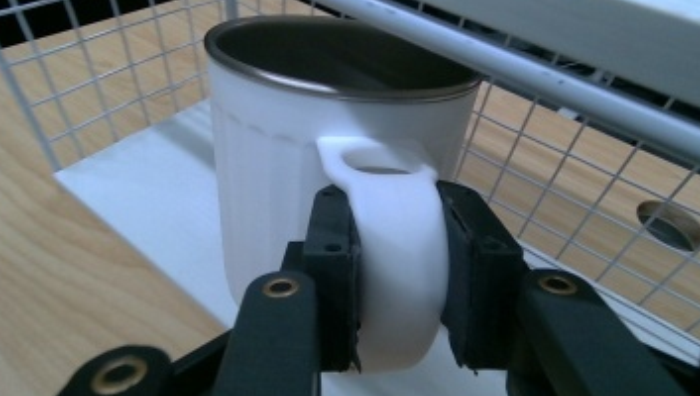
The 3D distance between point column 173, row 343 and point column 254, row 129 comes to 163 mm.
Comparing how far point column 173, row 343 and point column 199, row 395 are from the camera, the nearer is point column 199, row 395.
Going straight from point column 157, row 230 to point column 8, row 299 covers 80 mm.
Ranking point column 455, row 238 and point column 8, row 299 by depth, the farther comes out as point column 8, row 299.
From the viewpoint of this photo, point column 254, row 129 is 104 mm away.
